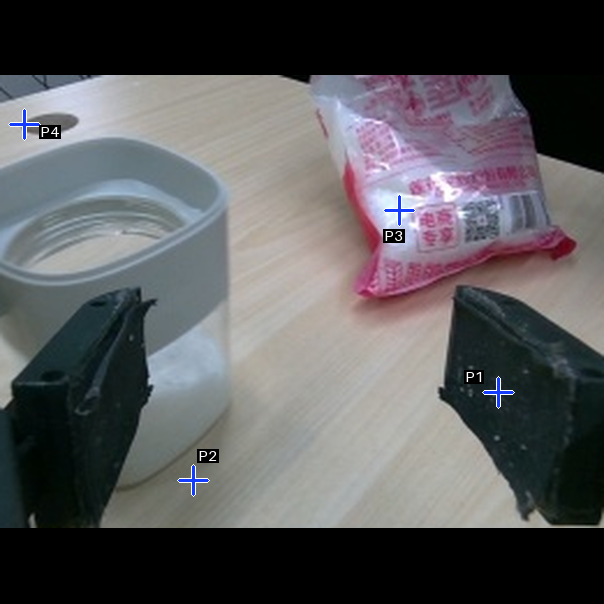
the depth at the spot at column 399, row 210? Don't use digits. Eleven inches
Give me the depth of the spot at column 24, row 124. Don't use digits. Seventeen inches
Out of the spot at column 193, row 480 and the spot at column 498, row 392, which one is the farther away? The spot at column 193, row 480
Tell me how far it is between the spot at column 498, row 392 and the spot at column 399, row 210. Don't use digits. Eight inches
